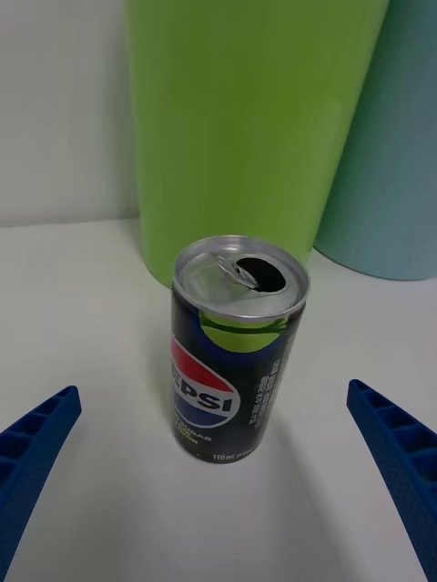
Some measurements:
Prompt: Find the distance between the can and the camera. Use centimeters.
Response: 11.8

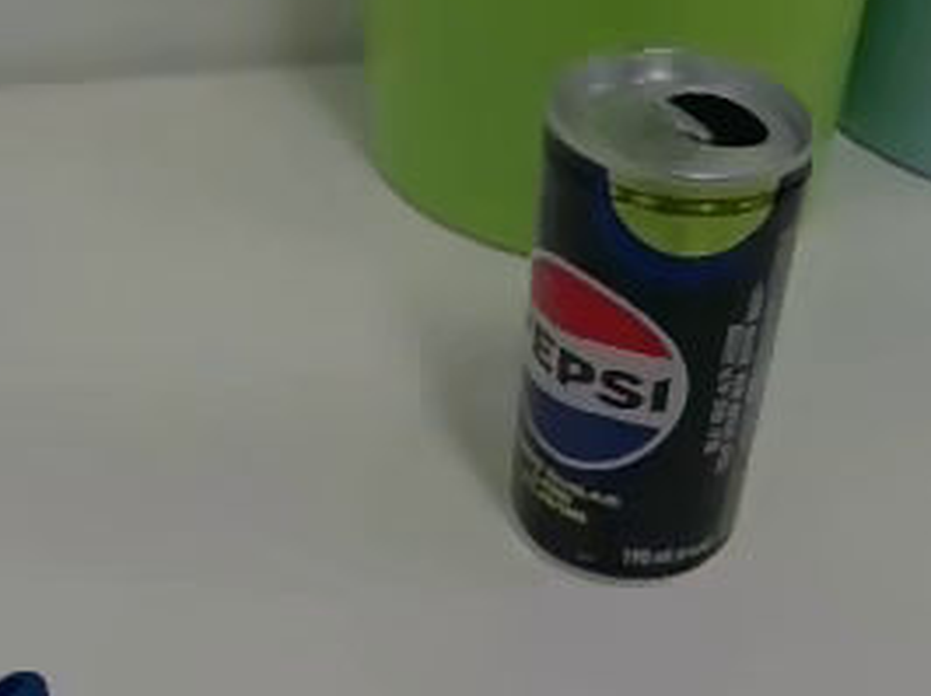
Prompt: Find the distance between the can and the camera. Use centimeters.
Response: 24.9

